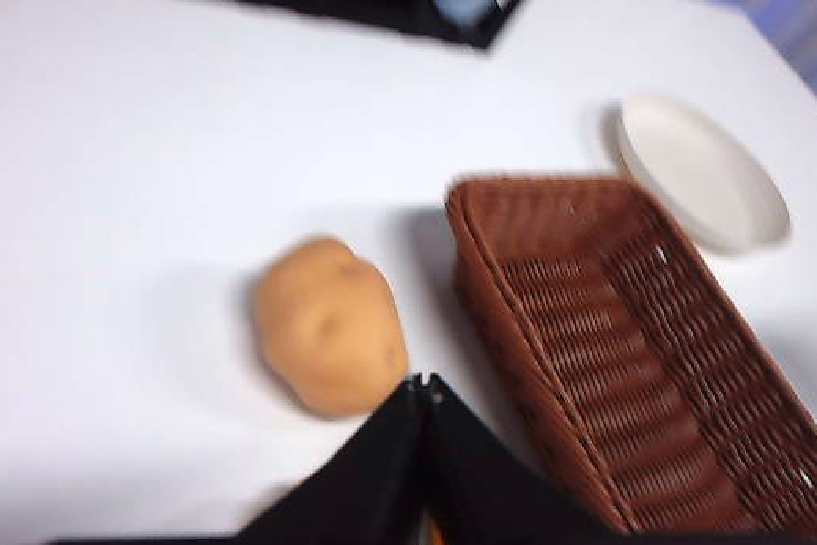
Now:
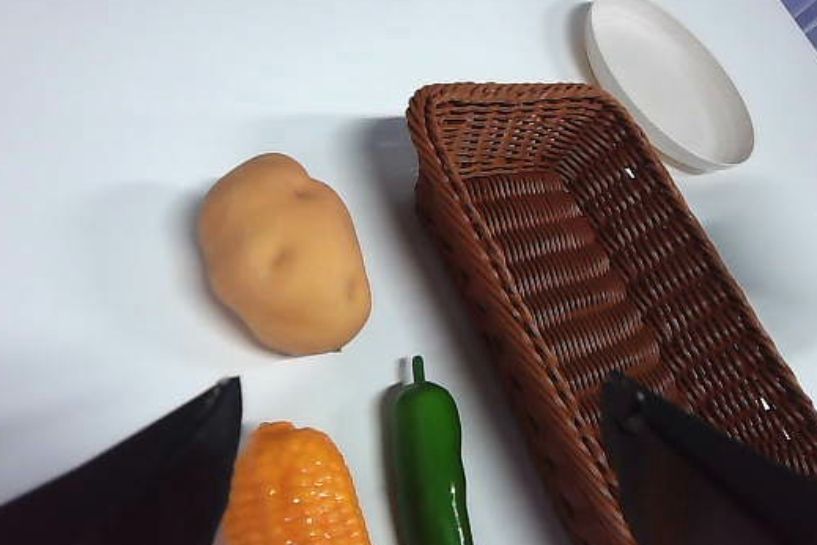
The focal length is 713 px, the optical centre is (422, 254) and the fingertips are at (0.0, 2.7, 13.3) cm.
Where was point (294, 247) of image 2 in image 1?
[339, 317]
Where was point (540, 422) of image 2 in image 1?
[571, 485]
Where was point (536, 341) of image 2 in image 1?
[566, 406]
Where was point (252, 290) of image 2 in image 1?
[299, 357]
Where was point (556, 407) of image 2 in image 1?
[587, 470]
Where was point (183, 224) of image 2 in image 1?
[238, 300]
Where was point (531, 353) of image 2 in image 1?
[562, 419]
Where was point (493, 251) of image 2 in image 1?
[525, 323]
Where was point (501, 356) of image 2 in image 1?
[535, 425]
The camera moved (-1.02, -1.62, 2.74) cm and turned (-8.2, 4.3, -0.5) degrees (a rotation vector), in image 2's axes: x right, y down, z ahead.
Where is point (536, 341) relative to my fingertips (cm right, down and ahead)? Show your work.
Same point in image 1: (566, 406)
Lens distortion: small
With the camera's turn undone = (566, 406) rotated by (8.2, -4.3, 0.5) degrees = (508, 302)
Disparity in y = 302 - 341 = -39 px
Pixels from centre = 302 - 254 = 48 px
Depth = (focal length * move down - pixels from centre * move ahead) / disparity = (713 * (-1.62) - 48 * 2.74) / (-39) = (-1155.06 - 131.52) / (-39) = -1286.58 / (-39) = 33.0 cm
Right of the camera = (x - centre x) * depth / focal length = (536 - 422) * 33.0 / 713 = 5.3 cm
Down from the camera = (y - centre y) * depth / focal length = (341 - 254) * 33.0 / 713 = 4.0 cm
Offset = (right, down, depth) - fingertips = (5.3, 4.0, 33.0) - (0.0, 2.7, 13.3) = (5.3, 1.3, 19.7) cm
Would closing now pinch that exact spot? no
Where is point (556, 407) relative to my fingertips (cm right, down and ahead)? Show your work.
Same point in image 1: (587, 470)
Lens distortion: small
With the camera's turn undone = (587, 470) rotated by (8.2, -4.3, 0.5) degrees = (526, 361)
Disparity in y = 361 - 407 = -46 px
Pixels from centre = 361 - 254 = 107 px
Depth = (focal length * move down - pixels from centre * move ahead) / disparity = (713 * (-1.62) - 107 * 2.74) / (-46) = (-1155.06 - 293.18) / (-46) = -1448.24 / (-46) = 31.5 cm
Right of the camera = (x - centre x) * depth / focal length = (556 - 422) * 31.5 / 713 = 5.9 cm
Down from the camera = (y - centre y) * depth / focal length = (407 - 254) * 31.5 / 713 = 6.8 cm
Offset = (right, down, depth) - fingertips = (5.9, 6.8, 31.5) - (0.0, 2.7, 13.3) = (5.9, 4.1, 18.2) cm
Would closing now pinch that exact spot? no
